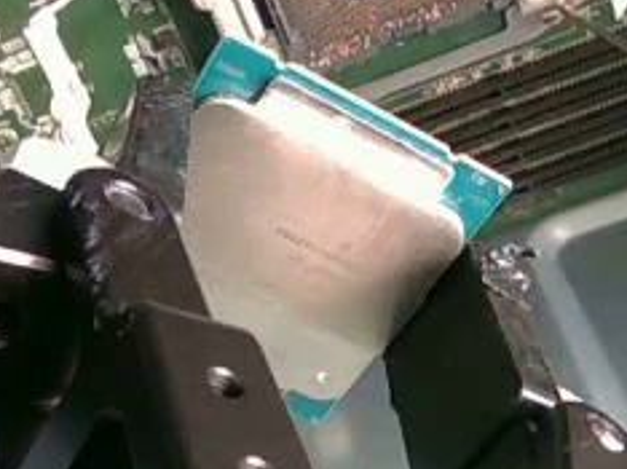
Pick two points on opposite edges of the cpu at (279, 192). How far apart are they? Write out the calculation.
Physical size ≈ 4.3 cm
Opposite edges: (190, 119), (417, 307)
Size in the image = √((417 − 190)² + (307 − 119)²) = 295 px
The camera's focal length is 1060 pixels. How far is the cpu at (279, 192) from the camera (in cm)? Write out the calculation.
Depth = focal length × physical size ÷ size in the image = 1060 × 4.3 ÷ 295 = 15.5 cm
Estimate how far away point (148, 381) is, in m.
0.087
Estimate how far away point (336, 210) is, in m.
0.144
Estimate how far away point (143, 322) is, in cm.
9.3
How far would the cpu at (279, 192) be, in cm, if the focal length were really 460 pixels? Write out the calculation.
Depth = focal length × physical size ÷ size in the image = 460 × 4.3 ÷ 295 = 6.7 cm
